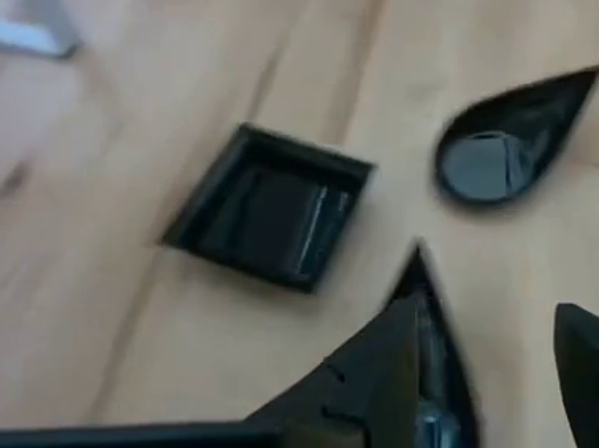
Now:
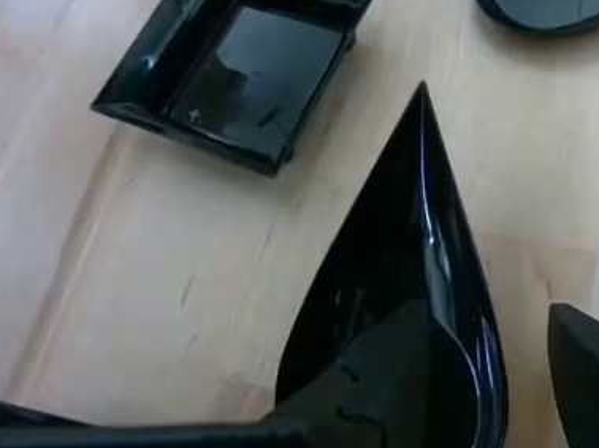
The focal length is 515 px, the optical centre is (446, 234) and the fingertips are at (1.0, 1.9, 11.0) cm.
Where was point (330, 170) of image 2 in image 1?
[341, 289]
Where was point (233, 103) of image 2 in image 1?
[269, 241]
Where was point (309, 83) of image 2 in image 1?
[327, 229]
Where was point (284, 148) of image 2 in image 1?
[313, 273]
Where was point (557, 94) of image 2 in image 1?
[490, 241]
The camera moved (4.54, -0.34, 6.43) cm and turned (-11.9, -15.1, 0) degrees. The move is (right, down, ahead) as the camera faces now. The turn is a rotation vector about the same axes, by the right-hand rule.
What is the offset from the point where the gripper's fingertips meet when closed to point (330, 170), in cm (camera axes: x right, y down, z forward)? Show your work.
Same point in image 1: (341, 289)
Lens distortion: small
Without the rotation = (341, 289) rotated by (11.9, 15.1, 0) degrees = (479, 181)
Shift in x = 479 - 330 = 149 px
Pixels from centre = 479 - 446 = 33 px
Depth = (focal length * move right - pixels from centre * move ahead) / shift = (515 * 4.54 - 33 * 6.43) / 149 = (2338.1 - 212.19) / 149 = 2125.91 / 149 = 14.3 cm
Right of the camera = (x - centre x) * depth / focal length = (330 - 446) * 14.3 / 515 = -3.2 cm
Down from the camera = (y - centre y) * depth / focal length = (170 - 234) * 14.3 / 515 = -1.8 cm
From the fingertips = (right, down, depth) - fingertips = (-3.2, -1.8, 14.3) - (1.0, 1.9, 11.0) = (-4.2, -3.7, 3.3) cm
Is that point where the fingertips would close? no
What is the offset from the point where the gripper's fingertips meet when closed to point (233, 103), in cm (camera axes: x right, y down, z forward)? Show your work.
Same point in image 1: (269, 241)
Lens distortion: small
Without the rotation = (269, 241) rotated by (11.9, 15.1, 0) degrees = (410, 135)
Shift in x = 410 - 233 = 177 px
Pixels from centre = 410 - 446 = -36 px
Depth = (focal length * move right - pixels from centre * move ahead) / shift = (515 * 4.54 - (-36) * 6.43) / 177 = (2338.1 - (-231.48)) / 177 = 2569.58 / 177 = 14.5 cm
Right of the camera = (x - centre x) * depth / focal length = (233 - 446) * 14.5 / 515 = -6.0 cm
Down from the camera = (y - centre y) * depth / focal length = (103 - 234) * 14.5 / 515 = -3.7 cm
From the fingertips = (right, down, depth) - fingertips = (-6.0, -3.7, 14.5) - (1.0, 1.9, 11.0) = (-7.0, -5.6, 3.5) cm
Is that point where the fingertips would close? no
